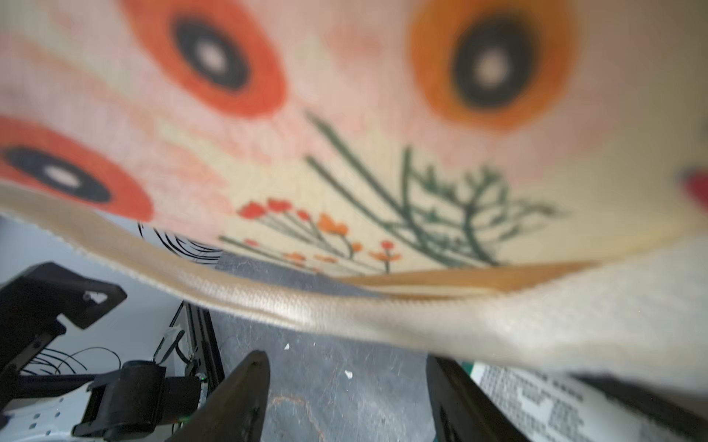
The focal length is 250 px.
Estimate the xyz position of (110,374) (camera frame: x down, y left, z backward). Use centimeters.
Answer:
(21.1, 34.6, -36.2)

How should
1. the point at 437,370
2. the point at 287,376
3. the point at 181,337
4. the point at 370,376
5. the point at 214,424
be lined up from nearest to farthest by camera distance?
the point at 214,424 → the point at 437,370 → the point at 370,376 → the point at 287,376 → the point at 181,337

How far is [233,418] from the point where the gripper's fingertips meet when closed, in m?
0.042

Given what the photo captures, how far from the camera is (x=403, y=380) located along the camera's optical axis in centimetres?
23.1

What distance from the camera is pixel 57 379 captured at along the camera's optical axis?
56.9 centimetres

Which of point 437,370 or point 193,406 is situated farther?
point 193,406

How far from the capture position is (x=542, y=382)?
0.417 feet

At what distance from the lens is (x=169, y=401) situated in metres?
0.397

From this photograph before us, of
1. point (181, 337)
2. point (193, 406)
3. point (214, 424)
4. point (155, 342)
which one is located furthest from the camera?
point (155, 342)

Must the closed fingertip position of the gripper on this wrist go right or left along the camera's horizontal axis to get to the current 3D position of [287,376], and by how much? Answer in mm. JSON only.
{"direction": "left", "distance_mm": 80}

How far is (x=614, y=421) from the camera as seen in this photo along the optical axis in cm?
10.8

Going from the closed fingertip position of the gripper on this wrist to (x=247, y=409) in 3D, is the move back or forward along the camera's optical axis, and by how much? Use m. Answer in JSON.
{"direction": "back", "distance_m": 0.019}

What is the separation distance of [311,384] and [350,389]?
0.206 feet

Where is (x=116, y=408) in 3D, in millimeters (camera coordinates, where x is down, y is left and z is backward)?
(241, 315, -338)

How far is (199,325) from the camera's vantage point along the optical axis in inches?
22.15

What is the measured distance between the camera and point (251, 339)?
418 mm

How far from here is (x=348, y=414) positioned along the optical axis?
256 mm

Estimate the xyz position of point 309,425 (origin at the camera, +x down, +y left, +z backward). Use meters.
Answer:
(0.219, 0.042, -0.282)

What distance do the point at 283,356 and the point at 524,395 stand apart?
0.989 feet

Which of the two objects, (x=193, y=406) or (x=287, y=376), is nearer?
(x=287, y=376)

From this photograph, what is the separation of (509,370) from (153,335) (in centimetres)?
84.6

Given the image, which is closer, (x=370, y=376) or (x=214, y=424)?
(x=214, y=424)

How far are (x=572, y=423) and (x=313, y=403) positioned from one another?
0.250 meters

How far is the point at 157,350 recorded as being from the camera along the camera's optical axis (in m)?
0.677

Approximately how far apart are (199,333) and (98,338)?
0.290 meters

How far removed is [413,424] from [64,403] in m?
0.472

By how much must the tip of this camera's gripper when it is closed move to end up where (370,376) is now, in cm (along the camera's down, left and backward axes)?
(9.9, -2.4, -15.8)
